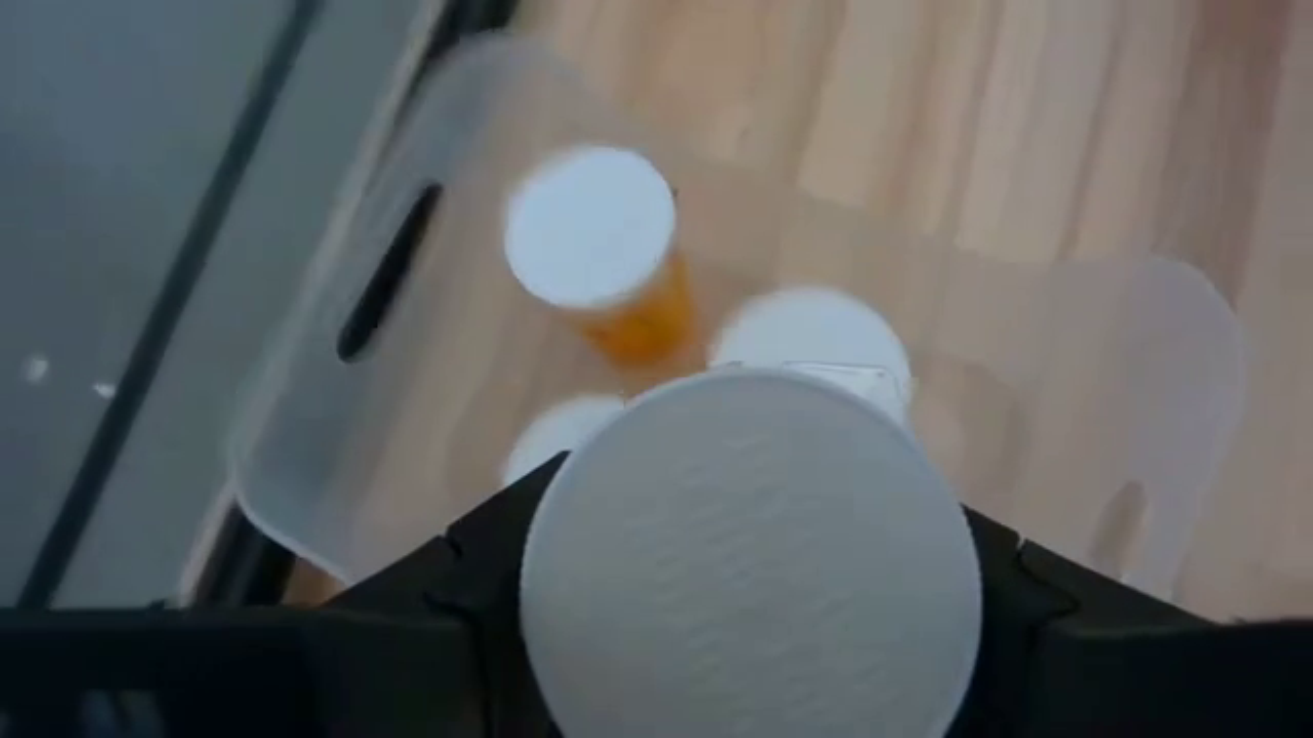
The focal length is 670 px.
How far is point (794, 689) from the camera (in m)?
0.070
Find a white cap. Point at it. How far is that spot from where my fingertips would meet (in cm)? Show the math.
Where the fingertips would meet: pixel (722, 491), depth ≈ 11.0 cm
White cap: pixel (589, 212), depth ≈ 17.5 cm
Forward = object depth − fingertip depth = 17.5 − 11.0 = 6.5 cm
Right of the fingertips ≈ -2.9 cm
Down from the fingertips ≈ -6.2 cm
Straight-line distance = √(forward² + right² + down²) = √(6.5² + (-2.9)² + (-6.2)²) = 9.4 cm
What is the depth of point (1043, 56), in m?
0.234
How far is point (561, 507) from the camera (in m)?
0.073
